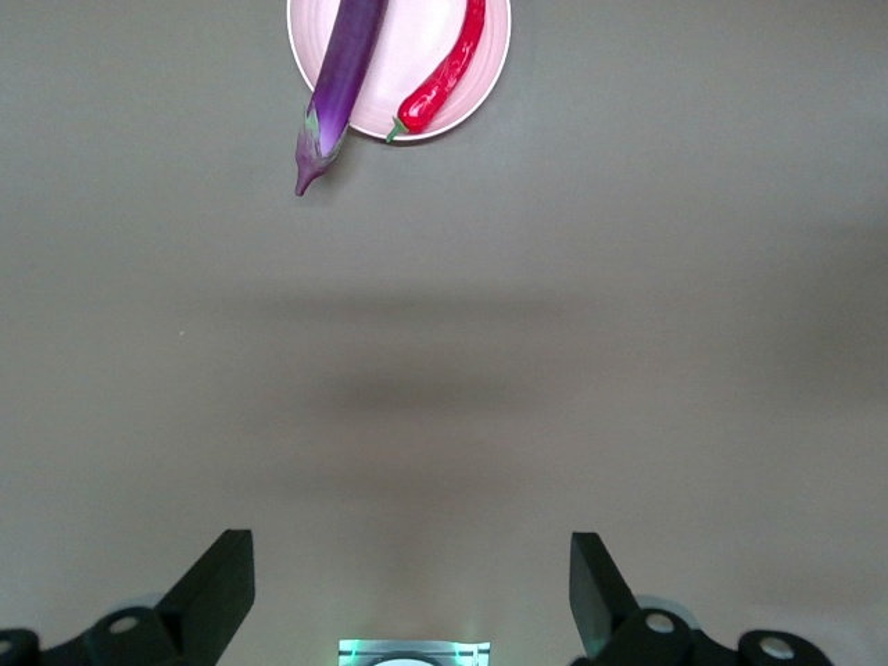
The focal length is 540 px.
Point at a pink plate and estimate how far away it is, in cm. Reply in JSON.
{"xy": [421, 28], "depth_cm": 49.2}
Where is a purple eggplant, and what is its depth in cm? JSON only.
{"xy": [355, 35], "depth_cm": 45.6}
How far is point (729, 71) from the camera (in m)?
0.514
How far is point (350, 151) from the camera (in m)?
0.521
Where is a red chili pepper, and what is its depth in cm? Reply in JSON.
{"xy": [418, 110], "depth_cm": 48.9}
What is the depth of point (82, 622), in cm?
65.6
